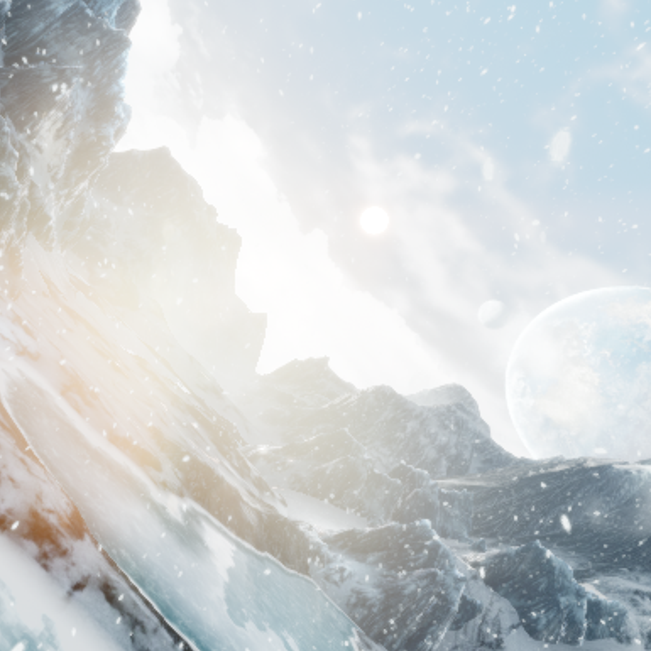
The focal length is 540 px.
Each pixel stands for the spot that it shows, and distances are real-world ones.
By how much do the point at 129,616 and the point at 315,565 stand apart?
20.2 meters

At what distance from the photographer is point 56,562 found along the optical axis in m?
7.55

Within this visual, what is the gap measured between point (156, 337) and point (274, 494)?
33.8m

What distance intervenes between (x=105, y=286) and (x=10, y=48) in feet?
119

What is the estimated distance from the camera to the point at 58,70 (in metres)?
27.5

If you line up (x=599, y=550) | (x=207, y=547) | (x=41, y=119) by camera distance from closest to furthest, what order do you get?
1. (x=207, y=547)
2. (x=41, y=119)
3. (x=599, y=550)

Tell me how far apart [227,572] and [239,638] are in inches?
133

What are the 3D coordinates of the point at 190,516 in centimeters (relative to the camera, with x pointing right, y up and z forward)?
(-434, -590, 1686)

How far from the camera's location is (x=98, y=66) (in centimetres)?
3152

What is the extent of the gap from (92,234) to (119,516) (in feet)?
195

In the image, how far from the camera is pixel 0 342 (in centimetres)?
1352

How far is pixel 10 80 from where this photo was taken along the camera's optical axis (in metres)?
25.9

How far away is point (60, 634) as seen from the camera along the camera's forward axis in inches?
268

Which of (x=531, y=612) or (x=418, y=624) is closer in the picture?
(x=418, y=624)

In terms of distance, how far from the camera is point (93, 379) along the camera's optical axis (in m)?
19.2

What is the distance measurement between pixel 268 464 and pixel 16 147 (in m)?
29.0

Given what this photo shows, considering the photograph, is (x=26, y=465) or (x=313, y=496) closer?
(x=26, y=465)

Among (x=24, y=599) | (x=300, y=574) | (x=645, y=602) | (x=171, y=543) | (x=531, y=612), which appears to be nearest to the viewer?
(x=24, y=599)

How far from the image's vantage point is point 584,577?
42.5 meters

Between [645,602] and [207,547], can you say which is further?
[645,602]

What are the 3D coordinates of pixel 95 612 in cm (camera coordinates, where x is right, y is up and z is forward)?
(-332, -407, 758)

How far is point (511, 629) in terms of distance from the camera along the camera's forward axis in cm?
3247

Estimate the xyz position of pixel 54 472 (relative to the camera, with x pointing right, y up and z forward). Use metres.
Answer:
(-5.69, -3.05, 10.78)
